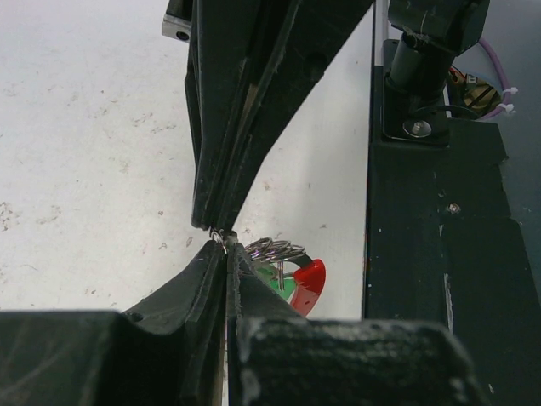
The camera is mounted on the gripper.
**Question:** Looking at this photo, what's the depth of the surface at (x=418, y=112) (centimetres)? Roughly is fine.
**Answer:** It's 43cm away.

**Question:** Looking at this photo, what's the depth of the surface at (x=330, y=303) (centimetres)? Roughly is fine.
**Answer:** It's 31cm away.

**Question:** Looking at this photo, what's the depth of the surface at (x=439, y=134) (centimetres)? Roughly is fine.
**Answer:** It's 42cm away.

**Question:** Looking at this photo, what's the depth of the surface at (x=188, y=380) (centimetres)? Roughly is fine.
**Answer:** It's 6cm away.

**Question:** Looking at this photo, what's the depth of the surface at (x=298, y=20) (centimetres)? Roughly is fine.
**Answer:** It's 11cm away.

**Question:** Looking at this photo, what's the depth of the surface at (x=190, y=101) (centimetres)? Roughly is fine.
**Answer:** It's 17cm away.

